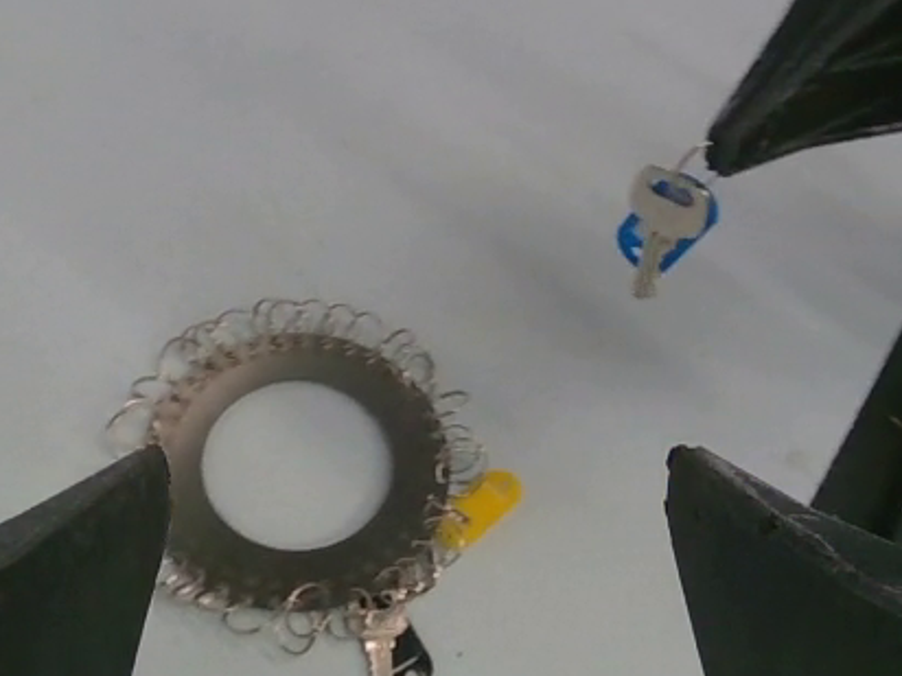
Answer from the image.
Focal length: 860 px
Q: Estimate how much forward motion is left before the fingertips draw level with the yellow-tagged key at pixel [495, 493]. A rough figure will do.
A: approximately 13 centimeters
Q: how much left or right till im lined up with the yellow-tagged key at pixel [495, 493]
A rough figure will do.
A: right: 4 centimeters
